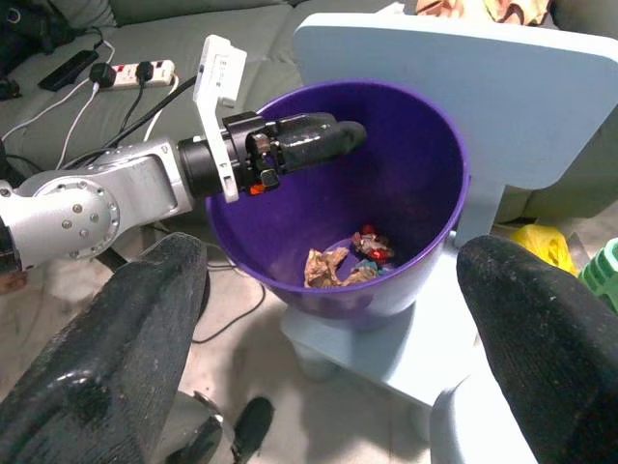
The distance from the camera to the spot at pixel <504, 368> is 8.1 centimetres.
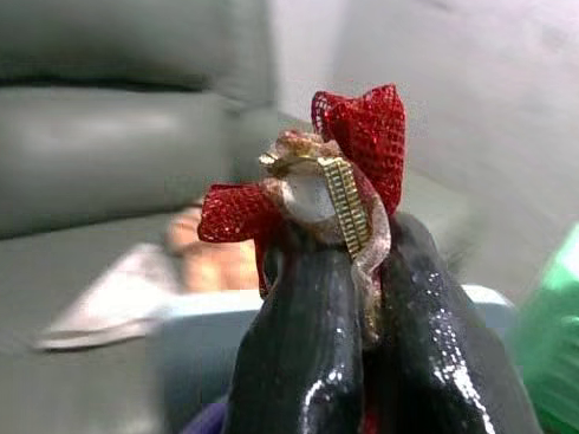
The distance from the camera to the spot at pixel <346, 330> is 6.1 centimetres.
